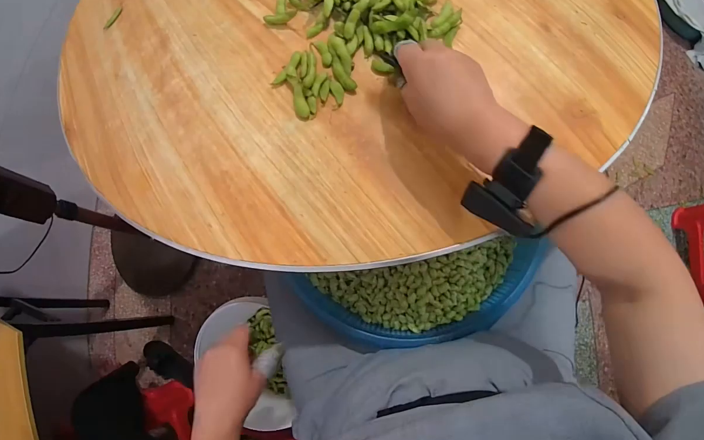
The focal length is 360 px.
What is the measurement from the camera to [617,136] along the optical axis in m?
0.341

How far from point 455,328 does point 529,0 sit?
479mm

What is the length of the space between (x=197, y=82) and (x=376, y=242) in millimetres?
303

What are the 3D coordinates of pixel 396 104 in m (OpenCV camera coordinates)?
(0.047, -0.124, 0.373)

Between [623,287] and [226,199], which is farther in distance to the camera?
[226,199]

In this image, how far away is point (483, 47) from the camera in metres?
0.376

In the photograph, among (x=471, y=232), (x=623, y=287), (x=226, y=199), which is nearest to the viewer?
(x=623, y=287)

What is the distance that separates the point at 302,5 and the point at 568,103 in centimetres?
35.9

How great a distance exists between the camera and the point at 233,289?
3.694 feet

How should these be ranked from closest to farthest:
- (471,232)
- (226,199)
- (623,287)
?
(623,287) < (471,232) < (226,199)

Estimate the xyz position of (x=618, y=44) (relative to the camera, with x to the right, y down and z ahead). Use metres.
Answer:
(0.371, -0.250, 0.361)

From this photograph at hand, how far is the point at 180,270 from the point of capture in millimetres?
1177

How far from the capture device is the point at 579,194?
0.235m

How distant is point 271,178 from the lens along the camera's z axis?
14.72 inches

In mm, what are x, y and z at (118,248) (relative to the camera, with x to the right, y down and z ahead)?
(-936, 120, 1213)

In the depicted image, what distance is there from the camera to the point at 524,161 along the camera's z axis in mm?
256

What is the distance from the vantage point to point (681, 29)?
1.024 m

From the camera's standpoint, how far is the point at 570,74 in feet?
1.181

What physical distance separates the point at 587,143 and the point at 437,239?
0.696 ft

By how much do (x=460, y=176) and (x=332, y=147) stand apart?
0.136 meters

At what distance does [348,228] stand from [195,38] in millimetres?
348

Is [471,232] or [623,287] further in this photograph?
[471,232]
